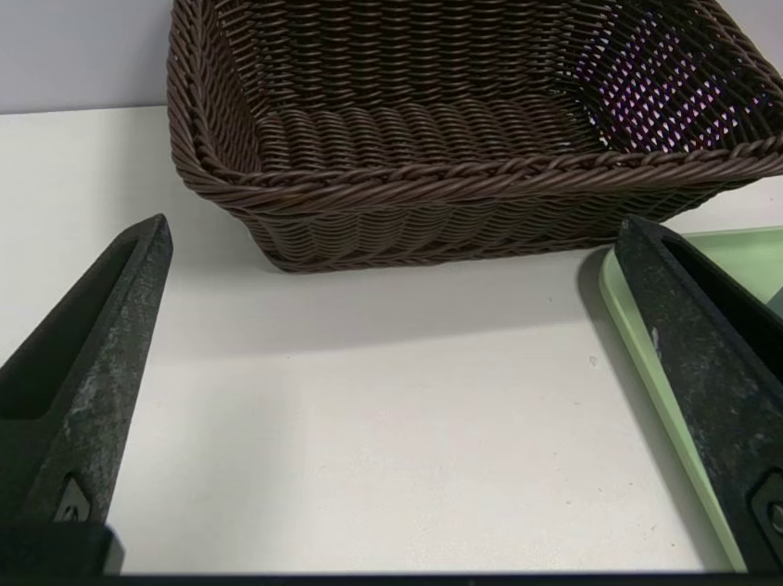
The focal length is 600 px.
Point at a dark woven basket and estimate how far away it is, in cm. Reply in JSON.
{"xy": [450, 101], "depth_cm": 41.4}
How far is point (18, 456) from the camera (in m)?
0.068
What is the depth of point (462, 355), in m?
0.301
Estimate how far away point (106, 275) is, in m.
0.098
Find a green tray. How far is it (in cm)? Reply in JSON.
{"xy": [759, 255], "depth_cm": 34.4}
